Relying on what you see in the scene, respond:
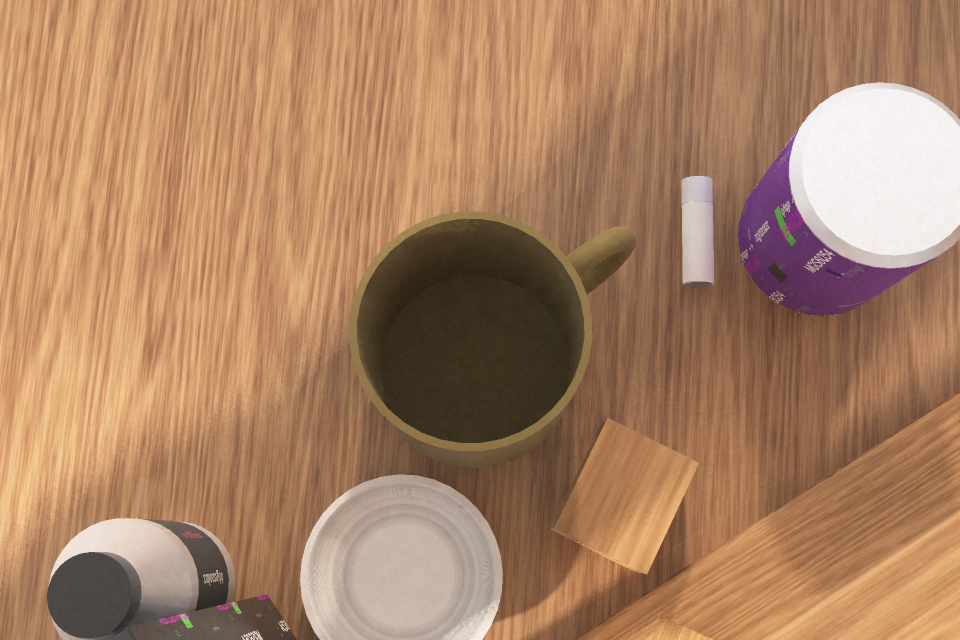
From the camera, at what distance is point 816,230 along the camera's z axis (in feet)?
1.55

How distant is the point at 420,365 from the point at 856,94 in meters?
0.22

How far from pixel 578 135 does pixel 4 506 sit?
316mm

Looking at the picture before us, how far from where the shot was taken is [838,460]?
56.4 centimetres

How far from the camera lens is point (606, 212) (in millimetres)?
586

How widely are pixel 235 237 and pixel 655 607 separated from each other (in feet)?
0.84

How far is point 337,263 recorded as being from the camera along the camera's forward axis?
58.3 cm

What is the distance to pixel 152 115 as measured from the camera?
0.60 meters

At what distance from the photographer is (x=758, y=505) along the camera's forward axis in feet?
1.84

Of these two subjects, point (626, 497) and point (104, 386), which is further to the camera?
point (104, 386)

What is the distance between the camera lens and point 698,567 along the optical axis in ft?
1.79

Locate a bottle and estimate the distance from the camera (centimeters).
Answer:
[136, 576], 45.1 centimeters

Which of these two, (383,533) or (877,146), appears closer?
(877,146)

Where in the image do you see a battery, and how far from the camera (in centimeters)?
(697, 231), 56.9 centimeters

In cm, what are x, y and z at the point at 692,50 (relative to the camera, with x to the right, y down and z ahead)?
(10.2, -13.0, 59.9)

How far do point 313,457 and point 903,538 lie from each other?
266 millimetres

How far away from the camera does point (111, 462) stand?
0.57 m

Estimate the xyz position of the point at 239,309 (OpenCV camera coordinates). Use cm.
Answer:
(-11.2, -0.5, 57.9)
